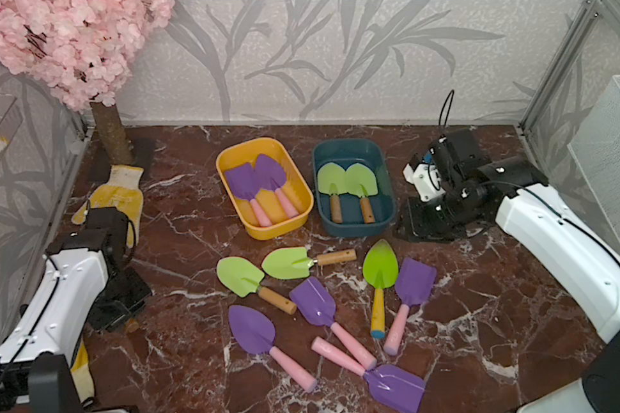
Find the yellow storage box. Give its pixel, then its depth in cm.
(263, 188), 109.1 cm
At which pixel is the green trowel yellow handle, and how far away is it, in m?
(379, 266), 0.971 m
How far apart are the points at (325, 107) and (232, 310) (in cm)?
58.7
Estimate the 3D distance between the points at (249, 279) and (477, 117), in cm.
76.5
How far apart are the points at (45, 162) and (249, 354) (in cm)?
66.9
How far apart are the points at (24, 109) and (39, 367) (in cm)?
76.5
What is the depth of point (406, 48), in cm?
111.2
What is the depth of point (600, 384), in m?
0.47
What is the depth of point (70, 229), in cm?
103.3
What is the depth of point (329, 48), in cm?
110.8
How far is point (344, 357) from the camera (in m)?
0.84
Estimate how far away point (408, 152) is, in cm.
118.1
